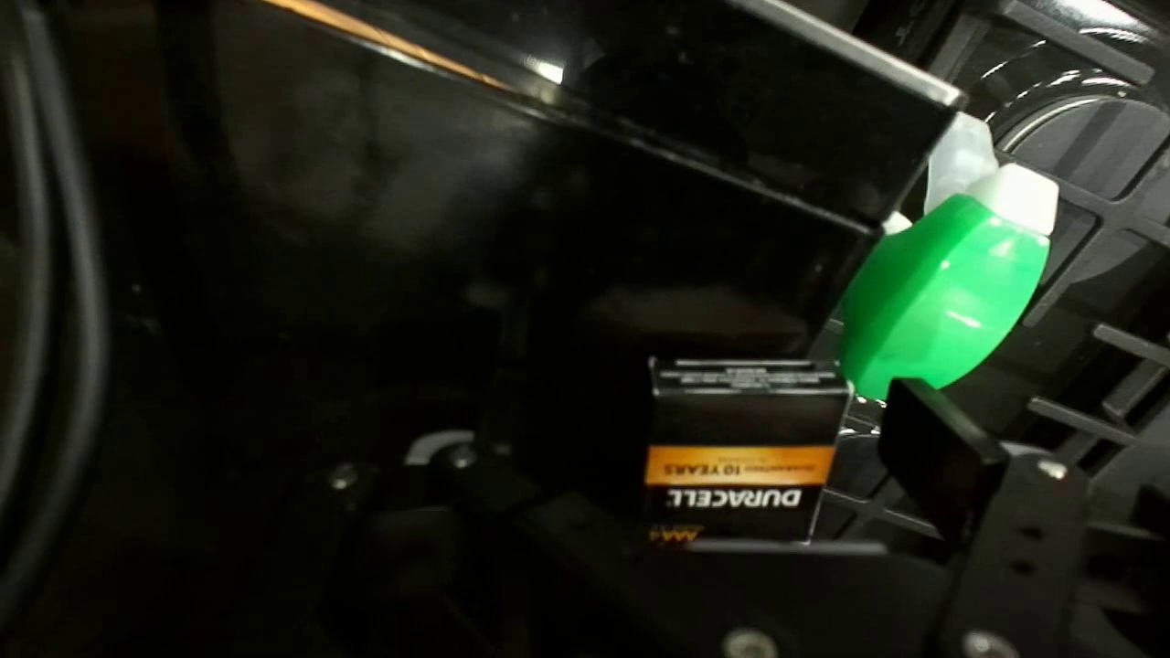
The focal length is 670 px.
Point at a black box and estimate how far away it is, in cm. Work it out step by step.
Location: (749, 414)
Edges: (648, 450), (833, 452)
Apparent span = √((833 - 648)² + (452 - 450)²) = 185 px
Actual span ≈ 4.2 cm
Depth = focal length · actual span / apparent span = 670 · 4.2 / 185 = 15.2 cm
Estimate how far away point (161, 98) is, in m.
0.12
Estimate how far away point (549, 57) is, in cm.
12.1
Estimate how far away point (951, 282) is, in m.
0.19
